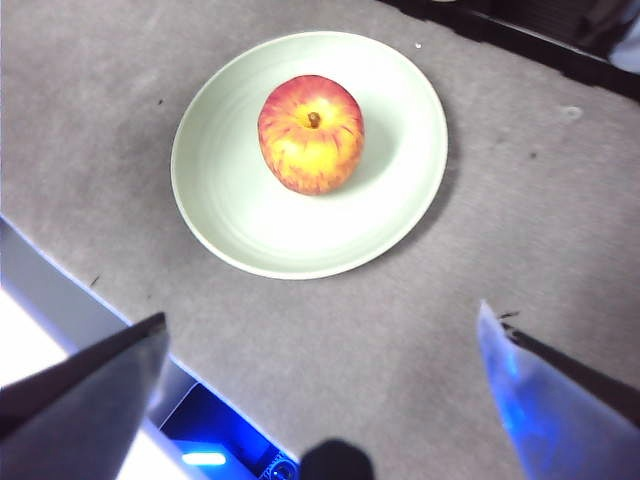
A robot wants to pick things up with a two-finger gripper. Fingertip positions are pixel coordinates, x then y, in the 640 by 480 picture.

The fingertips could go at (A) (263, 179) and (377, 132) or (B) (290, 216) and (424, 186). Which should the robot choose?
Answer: A

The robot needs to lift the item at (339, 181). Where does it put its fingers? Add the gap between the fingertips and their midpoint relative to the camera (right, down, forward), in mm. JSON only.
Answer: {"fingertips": [[250, 162], [379, 123]], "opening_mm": 90, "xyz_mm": [-8, -64, 300]}

